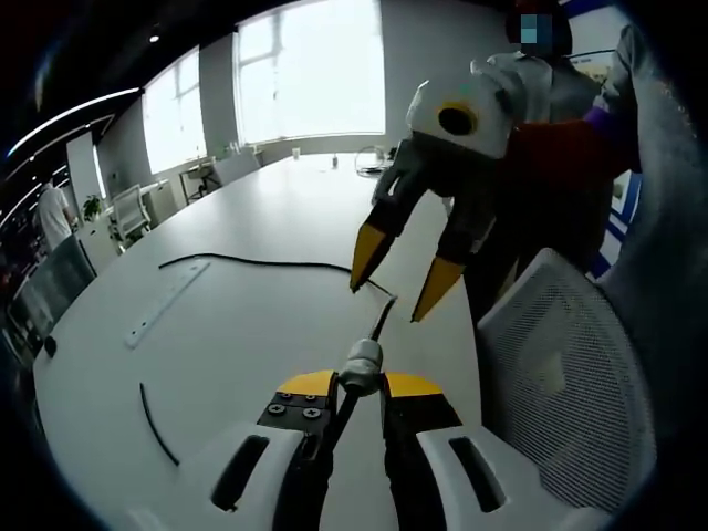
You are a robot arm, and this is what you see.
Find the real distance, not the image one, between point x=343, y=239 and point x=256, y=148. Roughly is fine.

263 centimetres

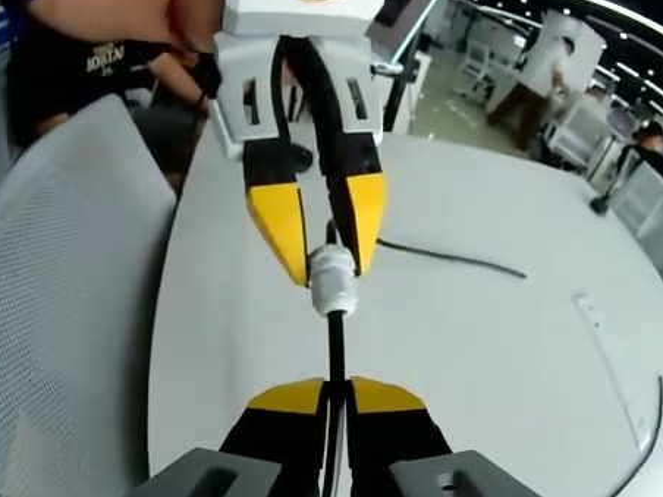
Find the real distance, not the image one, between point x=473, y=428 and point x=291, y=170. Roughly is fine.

28 centimetres

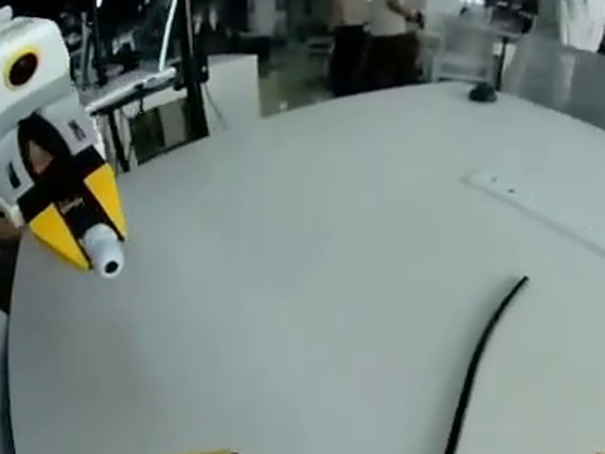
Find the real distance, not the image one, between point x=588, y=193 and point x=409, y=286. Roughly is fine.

35 centimetres

